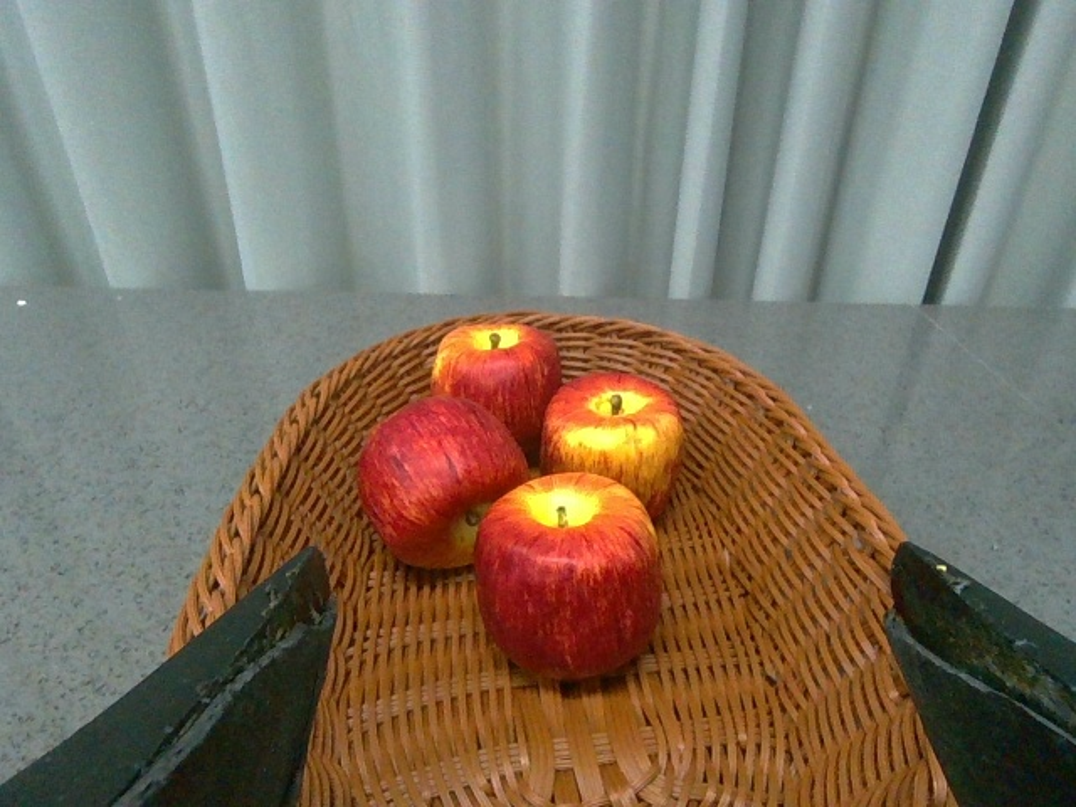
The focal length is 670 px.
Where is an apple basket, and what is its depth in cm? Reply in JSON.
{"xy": [764, 696], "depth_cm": 24.1}
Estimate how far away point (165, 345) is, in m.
0.53
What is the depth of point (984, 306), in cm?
63.1
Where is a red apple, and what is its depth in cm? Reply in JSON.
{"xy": [614, 427], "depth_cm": 28.7}
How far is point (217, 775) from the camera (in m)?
0.07
